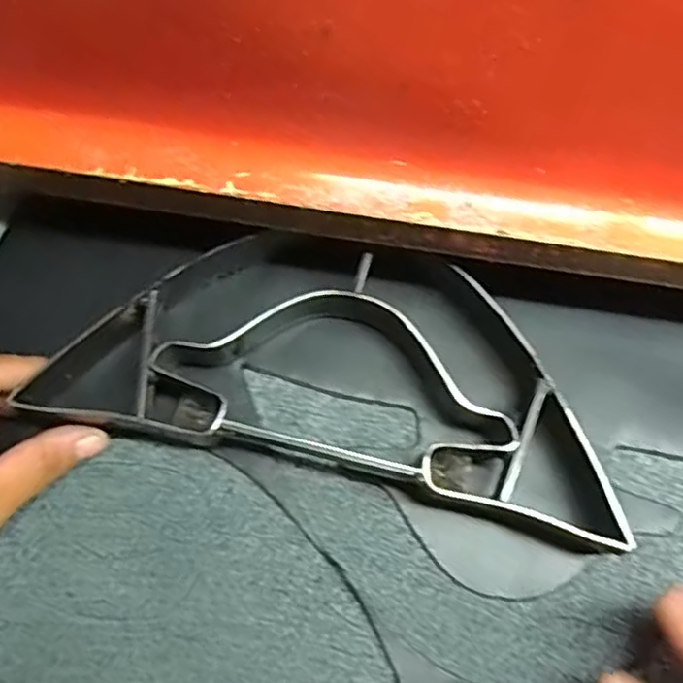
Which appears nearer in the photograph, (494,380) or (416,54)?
(416,54)

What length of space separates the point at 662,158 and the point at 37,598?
1.080ft

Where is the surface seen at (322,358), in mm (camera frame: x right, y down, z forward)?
(-10, 9, 345)

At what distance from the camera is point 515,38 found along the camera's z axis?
0.746ft

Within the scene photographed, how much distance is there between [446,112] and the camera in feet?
0.871

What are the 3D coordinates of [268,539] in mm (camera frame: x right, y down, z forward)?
(-34, 92, 315)

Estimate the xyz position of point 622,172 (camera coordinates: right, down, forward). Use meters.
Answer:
(0.119, -0.072, 0.292)

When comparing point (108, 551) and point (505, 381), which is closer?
point (108, 551)

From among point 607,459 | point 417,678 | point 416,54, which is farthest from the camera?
point 607,459

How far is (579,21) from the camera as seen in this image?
0.218 m

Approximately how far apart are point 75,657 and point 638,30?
325 mm

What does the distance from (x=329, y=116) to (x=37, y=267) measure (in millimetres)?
190

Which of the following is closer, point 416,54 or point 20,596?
point 416,54

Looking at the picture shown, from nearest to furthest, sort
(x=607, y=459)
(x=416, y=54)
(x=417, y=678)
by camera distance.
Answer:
(x=416, y=54) < (x=417, y=678) < (x=607, y=459)

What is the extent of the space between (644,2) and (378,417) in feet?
0.670

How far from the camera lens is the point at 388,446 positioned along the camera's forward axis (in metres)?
0.334

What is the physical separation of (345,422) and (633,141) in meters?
0.177

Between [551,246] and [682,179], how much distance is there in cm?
6.0

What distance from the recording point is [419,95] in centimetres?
26.1

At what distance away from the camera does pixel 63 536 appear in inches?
12.25

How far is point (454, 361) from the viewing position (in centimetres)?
35.3

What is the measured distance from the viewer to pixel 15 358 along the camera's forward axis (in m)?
0.305

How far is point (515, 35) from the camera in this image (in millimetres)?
227
